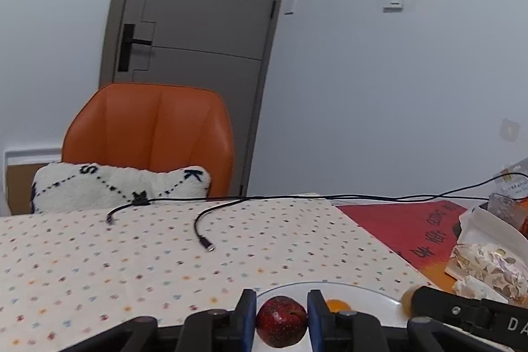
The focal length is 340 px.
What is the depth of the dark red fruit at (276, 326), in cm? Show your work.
Physical size ≈ 2.2 cm
Edge pixels: (264, 342), (297, 303)
Size in pixels = √((297 - 264)² + (342 - 303)²) = 51 px
Depth = focal length · physical size / size in pixels = 340 · 2.2 / 51 = 14.7 cm
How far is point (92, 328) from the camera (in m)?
0.251
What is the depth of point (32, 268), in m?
0.293
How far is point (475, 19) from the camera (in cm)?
72.5
